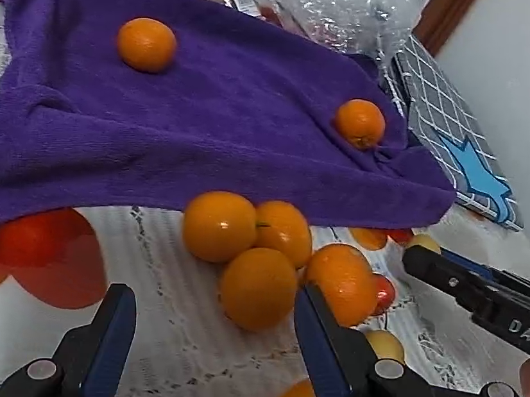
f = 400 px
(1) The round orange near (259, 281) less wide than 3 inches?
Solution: Yes.
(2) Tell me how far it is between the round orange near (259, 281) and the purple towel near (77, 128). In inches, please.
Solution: Roughly 3.6 inches.
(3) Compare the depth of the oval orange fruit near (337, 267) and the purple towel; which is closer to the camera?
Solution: The purple towel.
